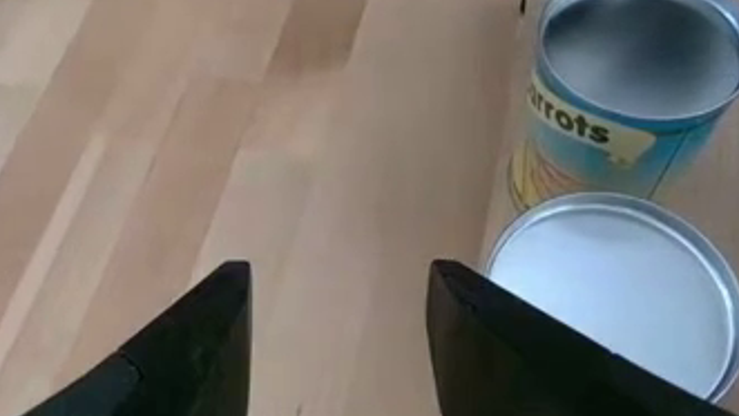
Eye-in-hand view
does the camera sit more than 0.5 m from the spot at x=550, y=68
A) No
B) Yes
Answer:
A)
I'm checking: the spot at x=554, y=157 further than 0.12 m from the camera?
A) Yes
B) No
Answer:
A)
What margin of depth does the spot at x=251, y=202 have over the spot at x=106, y=370?
A) 0.54 m
B) 0.33 m
C) 0.20 m
D) 0.12 m
Answer:
B)
